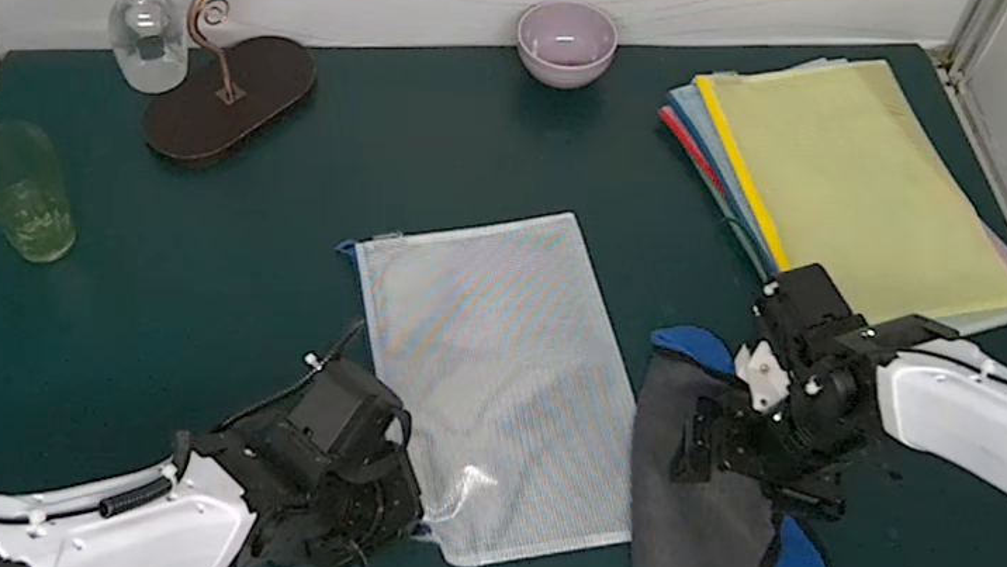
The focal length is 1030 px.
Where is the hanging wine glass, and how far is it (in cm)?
(144, 48), 98.1 cm
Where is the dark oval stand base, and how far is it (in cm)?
(234, 99), 118.5 cm
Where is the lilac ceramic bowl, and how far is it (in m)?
(561, 47), 1.214 m
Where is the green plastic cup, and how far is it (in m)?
(28, 204), 1.013 m
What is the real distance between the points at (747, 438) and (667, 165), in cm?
40.8
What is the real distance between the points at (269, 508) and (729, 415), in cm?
38.4
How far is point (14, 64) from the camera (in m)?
1.25
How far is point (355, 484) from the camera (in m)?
0.75
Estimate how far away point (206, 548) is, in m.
0.59
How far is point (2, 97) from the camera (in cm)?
121.1
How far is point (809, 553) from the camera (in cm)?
85.9
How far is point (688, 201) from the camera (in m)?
1.14
